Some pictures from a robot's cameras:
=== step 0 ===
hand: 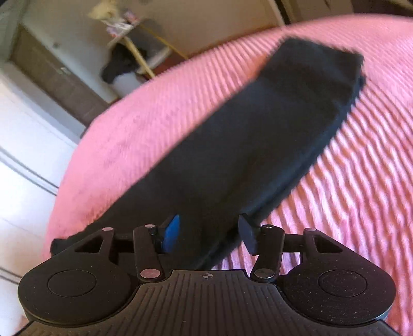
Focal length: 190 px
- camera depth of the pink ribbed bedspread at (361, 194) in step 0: 13.8 cm
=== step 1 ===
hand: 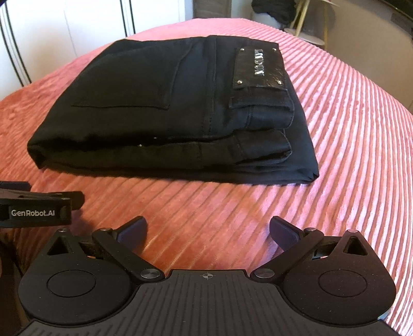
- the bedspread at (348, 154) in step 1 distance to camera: 18.4 cm
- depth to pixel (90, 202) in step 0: 39.7 cm
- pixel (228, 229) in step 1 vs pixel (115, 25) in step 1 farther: pixel (115, 25) in step 1
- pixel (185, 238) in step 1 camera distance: 13.8 cm
